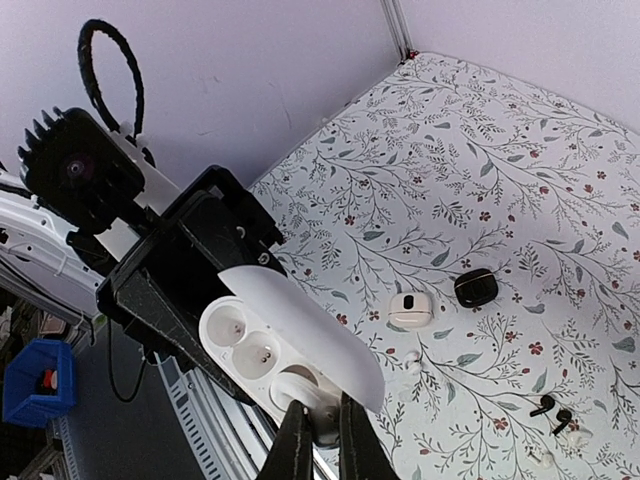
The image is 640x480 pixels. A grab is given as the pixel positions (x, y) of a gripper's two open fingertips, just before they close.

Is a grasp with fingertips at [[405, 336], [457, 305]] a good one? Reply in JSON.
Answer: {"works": false, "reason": "slips"}

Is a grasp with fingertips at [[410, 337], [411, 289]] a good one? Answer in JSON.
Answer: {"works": true}

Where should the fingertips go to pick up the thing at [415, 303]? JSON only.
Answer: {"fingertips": [[410, 335], [412, 290]]}

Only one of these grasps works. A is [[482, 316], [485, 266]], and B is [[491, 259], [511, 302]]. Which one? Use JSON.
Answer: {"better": "A", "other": "slips"}

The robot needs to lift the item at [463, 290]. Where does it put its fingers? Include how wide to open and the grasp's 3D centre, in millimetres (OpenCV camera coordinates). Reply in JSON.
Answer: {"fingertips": [[443, 287], [511, 294]], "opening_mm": 89, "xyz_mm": [194, 66, 393]}

